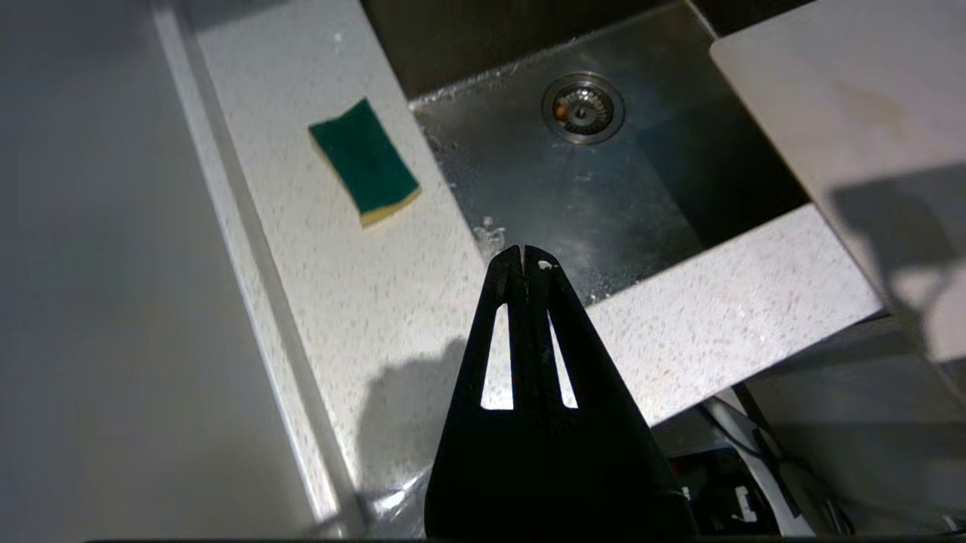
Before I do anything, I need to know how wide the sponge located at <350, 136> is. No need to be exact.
5 cm
